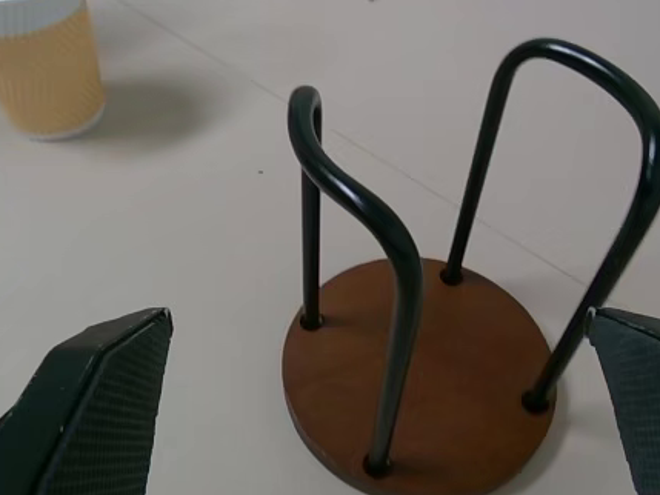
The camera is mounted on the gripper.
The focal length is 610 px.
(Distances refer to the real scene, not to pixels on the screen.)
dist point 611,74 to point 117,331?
approx. 13.2 cm
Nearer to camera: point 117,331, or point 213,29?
point 117,331
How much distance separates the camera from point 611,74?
approx. 15.1 cm
